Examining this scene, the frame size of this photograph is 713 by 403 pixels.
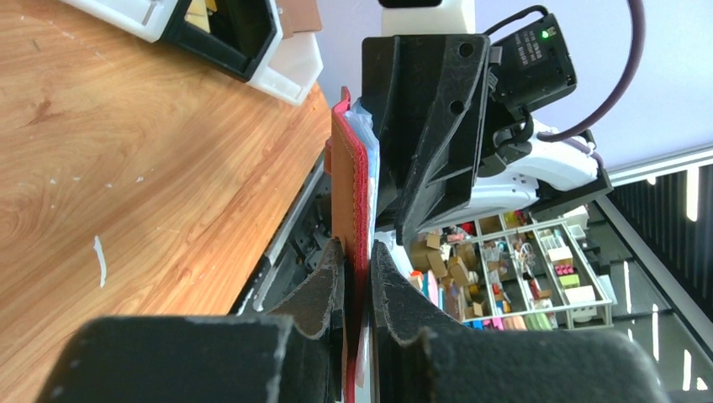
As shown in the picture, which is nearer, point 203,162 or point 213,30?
point 203,162

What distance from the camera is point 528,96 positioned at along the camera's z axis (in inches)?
10.93

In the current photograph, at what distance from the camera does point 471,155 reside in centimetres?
22.5

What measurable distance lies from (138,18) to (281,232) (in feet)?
0.85

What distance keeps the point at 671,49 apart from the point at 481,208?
45.0 cm

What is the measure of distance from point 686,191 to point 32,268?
4762 millimetres

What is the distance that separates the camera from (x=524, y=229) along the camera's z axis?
188.62 inches

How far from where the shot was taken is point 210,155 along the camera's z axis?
362 mm

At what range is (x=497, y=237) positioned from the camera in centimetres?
502.6

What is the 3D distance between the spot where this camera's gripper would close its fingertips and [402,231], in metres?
0.04

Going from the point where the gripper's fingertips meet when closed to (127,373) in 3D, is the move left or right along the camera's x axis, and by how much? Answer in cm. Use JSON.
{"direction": "left", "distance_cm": 1.9}

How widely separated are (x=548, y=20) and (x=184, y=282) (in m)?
0.34

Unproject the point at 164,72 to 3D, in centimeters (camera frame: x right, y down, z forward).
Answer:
(-18.2, -12.2, 33.0)

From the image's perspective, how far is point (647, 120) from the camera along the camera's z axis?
0.69 m

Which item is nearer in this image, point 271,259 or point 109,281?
point 109,281

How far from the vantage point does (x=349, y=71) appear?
0.73 meters

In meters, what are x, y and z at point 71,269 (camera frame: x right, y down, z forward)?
(-0.177, 0.039, 0.218)

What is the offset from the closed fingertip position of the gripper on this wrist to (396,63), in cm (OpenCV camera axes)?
(2.1, -10.3, 6.8)

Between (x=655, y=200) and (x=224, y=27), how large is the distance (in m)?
4.91

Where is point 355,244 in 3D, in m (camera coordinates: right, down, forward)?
(-0.002, 0.012, 0.113)

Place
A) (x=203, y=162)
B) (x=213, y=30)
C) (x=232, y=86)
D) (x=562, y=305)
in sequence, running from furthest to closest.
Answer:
(x=562, y=305)
(x=232, y=86)
(x=213, y=30)
(x=203, y=162)

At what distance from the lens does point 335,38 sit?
69.9 cm

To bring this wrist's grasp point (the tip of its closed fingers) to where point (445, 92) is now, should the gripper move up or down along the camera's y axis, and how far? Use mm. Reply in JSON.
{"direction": "up", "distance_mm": 80}

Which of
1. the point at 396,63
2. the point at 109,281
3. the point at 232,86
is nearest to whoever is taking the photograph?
the point at 396,63

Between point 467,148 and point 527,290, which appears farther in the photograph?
point 527,290

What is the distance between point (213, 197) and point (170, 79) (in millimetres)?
116

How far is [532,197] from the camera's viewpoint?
0.52m
